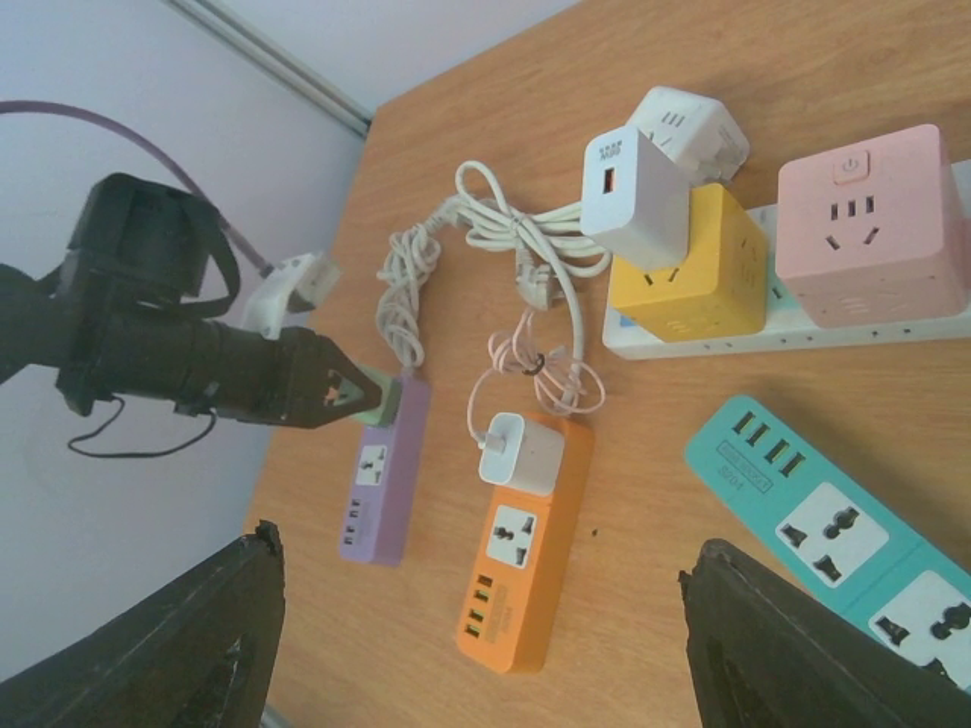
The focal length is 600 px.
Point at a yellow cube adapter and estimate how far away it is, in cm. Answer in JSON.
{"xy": [675, 281], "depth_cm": 28.7}
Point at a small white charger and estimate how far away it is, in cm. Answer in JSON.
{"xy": [513, 452], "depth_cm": 34.4}
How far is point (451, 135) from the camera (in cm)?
65.0
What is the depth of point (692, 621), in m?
0.094
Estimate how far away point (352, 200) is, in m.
0.765
